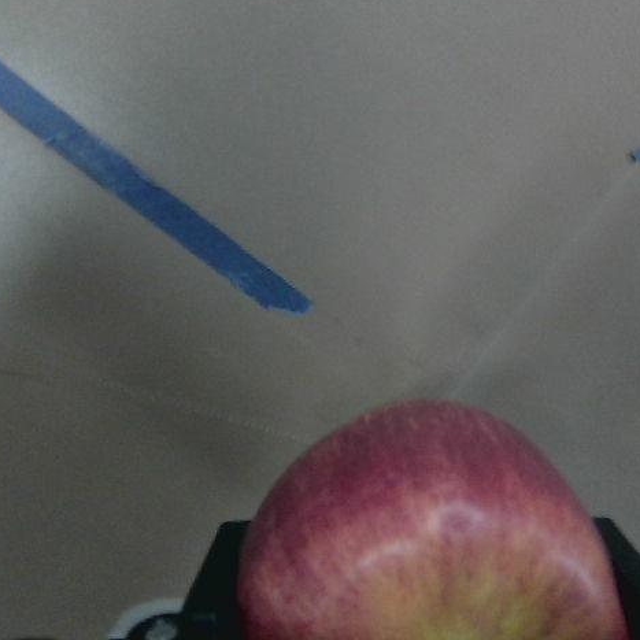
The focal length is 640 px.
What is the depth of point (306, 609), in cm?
11.8
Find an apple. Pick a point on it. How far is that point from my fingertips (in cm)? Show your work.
Where the fingertips would meet: at (413, 541), depth: about 16.0 cm
Apple: at (422, 524), depth: about 12.0 cm
Forward = object depth - fingertip depth = 12.0 - 16.0 = -4.0 cm
Right of the fingertips: about -0.1 cm
Down from the fingertips: about -1.8 cm
Distance = sqrt(forward^2 + right^2 + down^2) = sqrt((-4.0)^2 + (-0.1)^2 + (-1.8)^2) = 4.4 cm
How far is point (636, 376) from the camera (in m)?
0.202
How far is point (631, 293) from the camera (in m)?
0.199
